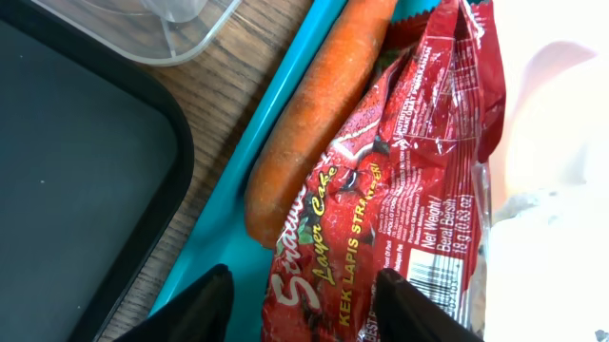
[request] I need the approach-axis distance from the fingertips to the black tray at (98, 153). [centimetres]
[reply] 3.4 centimetres
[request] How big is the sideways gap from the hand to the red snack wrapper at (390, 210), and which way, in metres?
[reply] Right by 0.031 metres
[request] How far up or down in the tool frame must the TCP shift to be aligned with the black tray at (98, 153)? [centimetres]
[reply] Up by 2.8 centimetres
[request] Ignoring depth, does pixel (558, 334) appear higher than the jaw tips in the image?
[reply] No
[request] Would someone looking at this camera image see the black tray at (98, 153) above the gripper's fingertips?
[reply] Yes
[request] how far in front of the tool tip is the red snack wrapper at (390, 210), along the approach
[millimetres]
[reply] 22 millimetres
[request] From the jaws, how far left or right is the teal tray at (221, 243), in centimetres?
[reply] Left by 3.3 centimetres
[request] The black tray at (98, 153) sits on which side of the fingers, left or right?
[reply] Left
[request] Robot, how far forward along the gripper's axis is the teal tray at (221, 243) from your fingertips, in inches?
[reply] 1.1 inches
